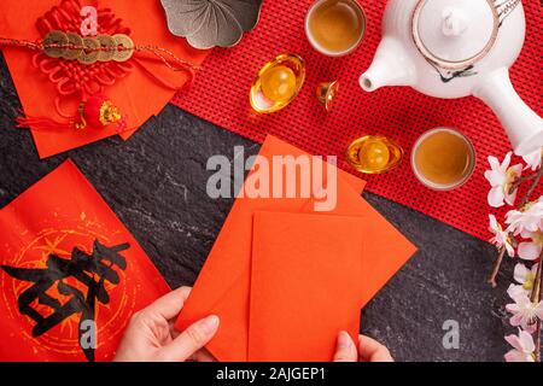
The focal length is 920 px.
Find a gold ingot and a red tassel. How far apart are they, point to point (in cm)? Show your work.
Gold ingot: at (262, 79), depth ~ 75.8 cm
Red tassel: at (86, 118), depth ~ 76.2 cm
Gap across the image ~ 15.0 cm
Depth gap = 76.2 - 75.8 = 0.4 cm
Distance = sqrt(gap across the image**2 + depth gap**2) = sqrt(15.0**2 + 0.4**2) = 15.0 cm
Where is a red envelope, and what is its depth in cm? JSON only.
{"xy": [237, 261], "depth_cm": 75.9}
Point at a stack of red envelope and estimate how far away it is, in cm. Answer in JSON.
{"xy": [292, 272], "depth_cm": 75.6}
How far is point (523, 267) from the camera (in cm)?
73.8
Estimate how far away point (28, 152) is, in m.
0.779
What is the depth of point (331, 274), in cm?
75.6
